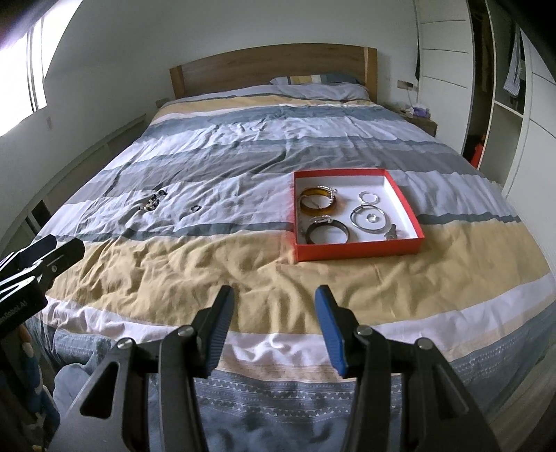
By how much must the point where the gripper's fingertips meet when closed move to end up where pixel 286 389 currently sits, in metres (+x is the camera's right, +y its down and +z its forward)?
(0.011, 0.125, 0.049)

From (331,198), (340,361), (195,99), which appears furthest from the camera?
(195,99)

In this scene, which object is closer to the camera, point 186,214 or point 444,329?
point 444,329

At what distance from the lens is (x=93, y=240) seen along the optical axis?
39.4cm

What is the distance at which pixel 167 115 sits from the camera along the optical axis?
4.086 ft

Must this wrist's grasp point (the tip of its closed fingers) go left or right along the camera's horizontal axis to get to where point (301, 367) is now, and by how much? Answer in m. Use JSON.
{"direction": "right", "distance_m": 0.027}

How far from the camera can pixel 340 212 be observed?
0.384 m

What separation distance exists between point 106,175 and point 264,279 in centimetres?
90.6

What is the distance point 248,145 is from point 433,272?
633 millimetres

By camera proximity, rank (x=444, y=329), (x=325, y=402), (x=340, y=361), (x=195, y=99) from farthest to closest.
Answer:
(x=195, y=99) > (x=444, y=329) > (x=325, y=402) > (x=340, y=361)

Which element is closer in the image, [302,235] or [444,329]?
[444,329]

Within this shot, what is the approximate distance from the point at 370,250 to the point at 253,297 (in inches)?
7.07

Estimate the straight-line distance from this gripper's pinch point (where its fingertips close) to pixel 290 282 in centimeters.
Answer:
15.6

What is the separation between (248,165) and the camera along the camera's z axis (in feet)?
1.794

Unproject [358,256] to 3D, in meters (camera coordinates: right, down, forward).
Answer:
(0.125, 0.033, 0.299)

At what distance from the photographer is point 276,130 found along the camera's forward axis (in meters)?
0.779

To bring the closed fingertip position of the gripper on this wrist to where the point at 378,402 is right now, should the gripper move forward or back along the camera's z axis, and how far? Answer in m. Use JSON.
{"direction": "back", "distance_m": 0.089}

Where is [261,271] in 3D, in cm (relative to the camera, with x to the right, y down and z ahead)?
(-1.9, 5.3, 30.3)

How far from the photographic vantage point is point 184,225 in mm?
395

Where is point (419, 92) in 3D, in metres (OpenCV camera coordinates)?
(1.406, -1.373, 1.357)

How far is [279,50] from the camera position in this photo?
4.238ft

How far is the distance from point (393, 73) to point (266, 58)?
116.6 cm

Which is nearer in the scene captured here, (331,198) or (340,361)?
(340,361)

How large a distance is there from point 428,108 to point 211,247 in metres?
2.161

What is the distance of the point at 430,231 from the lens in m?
0.316

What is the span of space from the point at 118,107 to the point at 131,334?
2.093 meters

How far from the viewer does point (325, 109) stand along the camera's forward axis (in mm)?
1038
